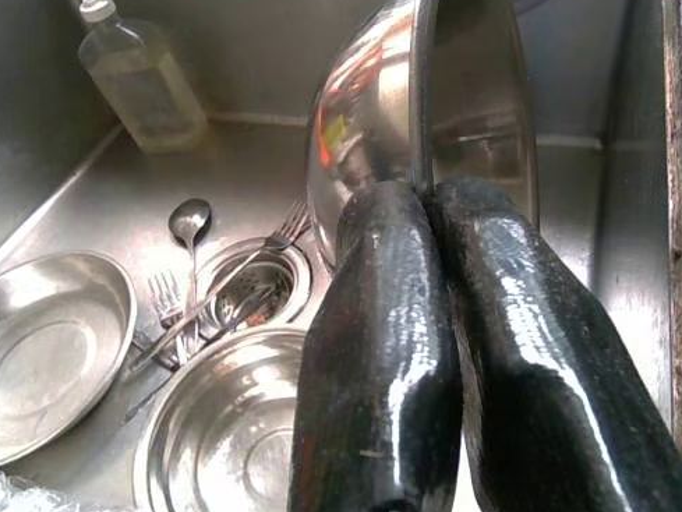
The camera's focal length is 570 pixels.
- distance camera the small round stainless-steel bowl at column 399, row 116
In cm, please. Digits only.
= 11.1
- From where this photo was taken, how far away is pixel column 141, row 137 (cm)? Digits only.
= 55.9
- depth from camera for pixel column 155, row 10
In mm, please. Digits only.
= 501
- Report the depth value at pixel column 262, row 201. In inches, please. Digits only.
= 20.2
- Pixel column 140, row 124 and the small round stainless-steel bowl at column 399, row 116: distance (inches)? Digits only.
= 19.4
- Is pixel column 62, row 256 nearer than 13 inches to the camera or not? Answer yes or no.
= No
